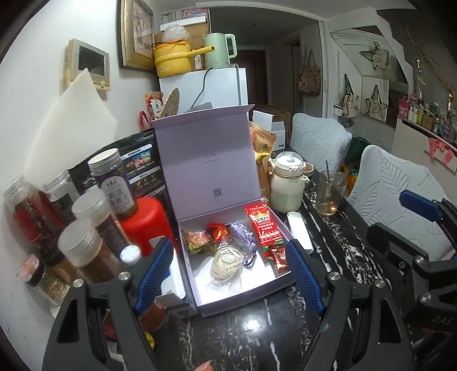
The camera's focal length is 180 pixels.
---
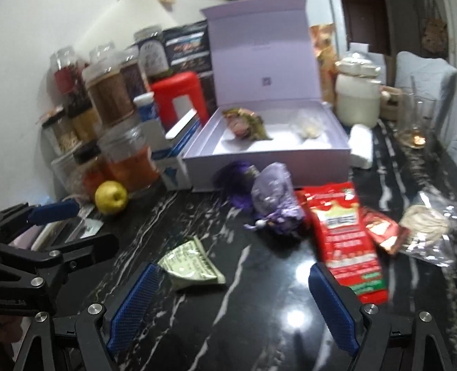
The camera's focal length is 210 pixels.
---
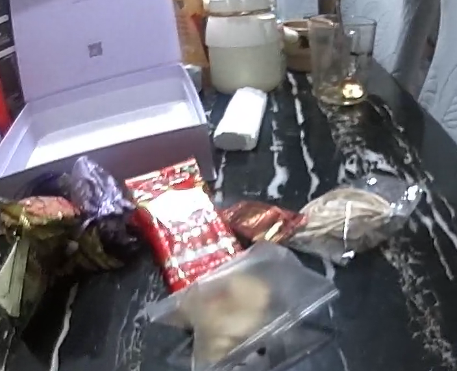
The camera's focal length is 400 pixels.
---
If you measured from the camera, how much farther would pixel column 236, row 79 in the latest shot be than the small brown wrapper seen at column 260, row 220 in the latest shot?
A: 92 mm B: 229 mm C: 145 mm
B

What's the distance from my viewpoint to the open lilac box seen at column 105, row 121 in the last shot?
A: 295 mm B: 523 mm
B

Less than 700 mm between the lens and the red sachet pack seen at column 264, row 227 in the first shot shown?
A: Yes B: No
A

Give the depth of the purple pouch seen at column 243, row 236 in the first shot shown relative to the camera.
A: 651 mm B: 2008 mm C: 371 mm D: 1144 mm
C

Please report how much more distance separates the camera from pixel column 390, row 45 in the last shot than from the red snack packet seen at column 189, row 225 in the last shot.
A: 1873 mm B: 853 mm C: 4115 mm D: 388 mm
D

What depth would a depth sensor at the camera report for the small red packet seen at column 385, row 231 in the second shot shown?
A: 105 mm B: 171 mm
B

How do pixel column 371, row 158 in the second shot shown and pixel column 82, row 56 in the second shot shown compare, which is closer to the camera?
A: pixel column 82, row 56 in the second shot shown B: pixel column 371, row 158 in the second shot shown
B

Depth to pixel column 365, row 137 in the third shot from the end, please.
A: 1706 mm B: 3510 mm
A

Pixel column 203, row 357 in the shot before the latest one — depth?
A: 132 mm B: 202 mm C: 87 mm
A

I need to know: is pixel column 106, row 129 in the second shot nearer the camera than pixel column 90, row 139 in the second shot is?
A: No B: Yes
B

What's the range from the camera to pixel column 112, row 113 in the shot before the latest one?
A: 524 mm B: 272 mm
B

